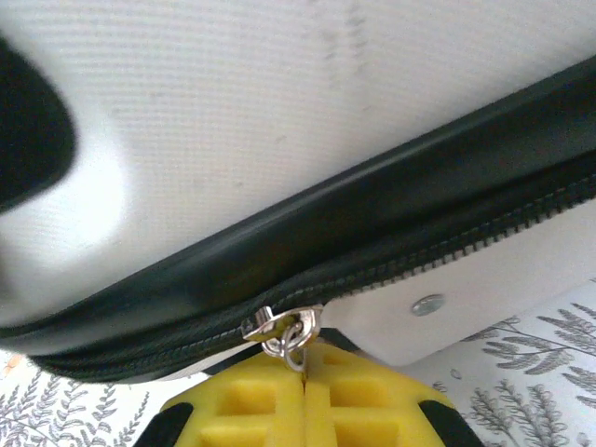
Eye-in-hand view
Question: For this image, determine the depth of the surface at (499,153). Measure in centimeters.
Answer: 6.1 cm

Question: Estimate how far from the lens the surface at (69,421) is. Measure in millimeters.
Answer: 210 mm

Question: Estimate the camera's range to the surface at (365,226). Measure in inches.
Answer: 2.6 in

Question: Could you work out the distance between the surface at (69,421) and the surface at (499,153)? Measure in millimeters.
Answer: 259 mm

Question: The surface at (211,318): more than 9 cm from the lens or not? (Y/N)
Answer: N

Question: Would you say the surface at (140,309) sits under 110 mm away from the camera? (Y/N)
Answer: Y

